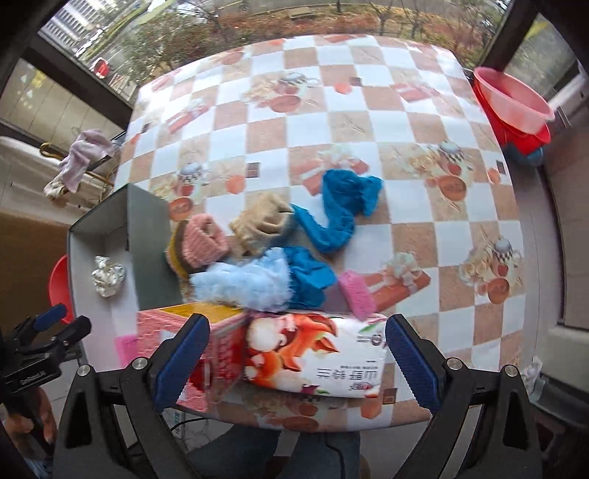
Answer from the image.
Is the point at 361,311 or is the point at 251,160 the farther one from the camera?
the point at 251,160
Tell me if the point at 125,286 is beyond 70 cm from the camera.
no
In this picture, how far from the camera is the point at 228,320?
~19.6 cm
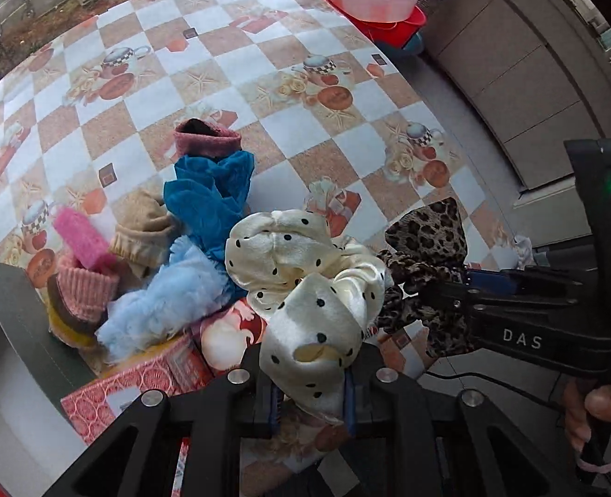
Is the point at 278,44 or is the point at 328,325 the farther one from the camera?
the point at 278,44
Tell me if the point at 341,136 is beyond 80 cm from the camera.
no
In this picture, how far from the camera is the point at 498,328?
~10.4 cm
